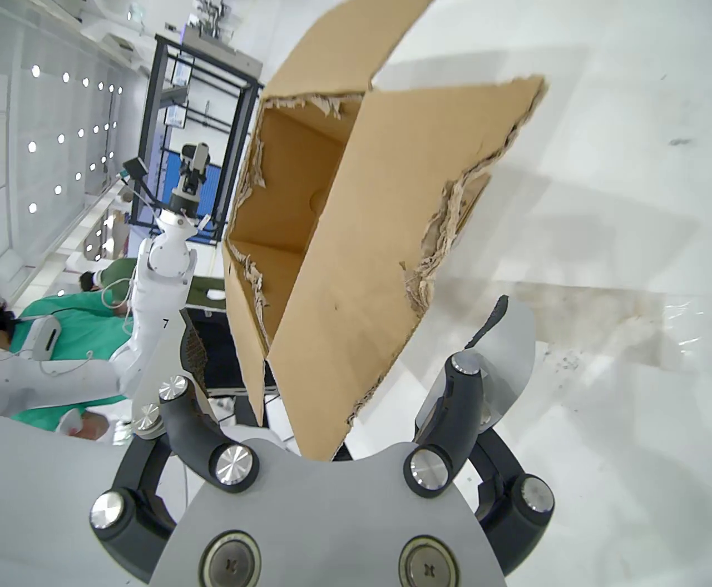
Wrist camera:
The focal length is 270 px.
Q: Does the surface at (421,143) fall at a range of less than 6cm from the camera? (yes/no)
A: No.
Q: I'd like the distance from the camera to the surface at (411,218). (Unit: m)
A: Maybe 0.118m.
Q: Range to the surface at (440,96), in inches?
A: Roughly 4.4in from the viewpoint.
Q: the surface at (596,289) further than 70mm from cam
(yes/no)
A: Yes.
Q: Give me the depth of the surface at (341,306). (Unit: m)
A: Close to 0.162m.
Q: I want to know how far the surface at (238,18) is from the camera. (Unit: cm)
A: 401.9cm or so.
